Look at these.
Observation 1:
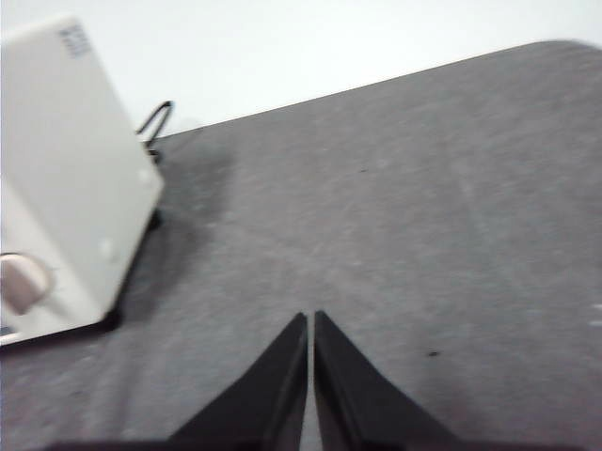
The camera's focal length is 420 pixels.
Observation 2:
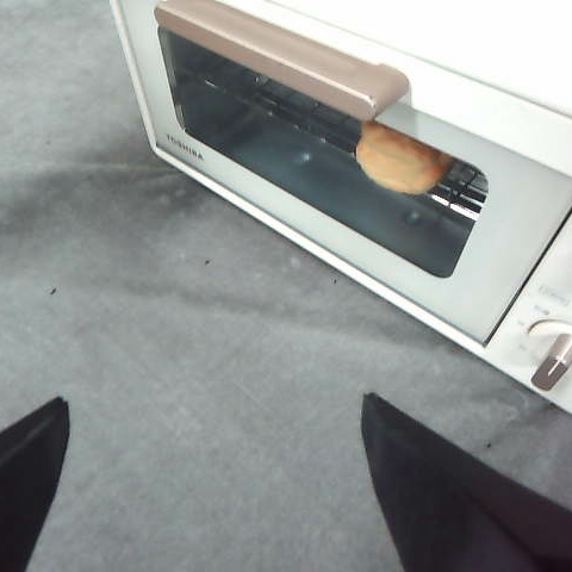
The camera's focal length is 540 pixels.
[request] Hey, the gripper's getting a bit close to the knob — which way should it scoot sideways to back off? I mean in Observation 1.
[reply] Right
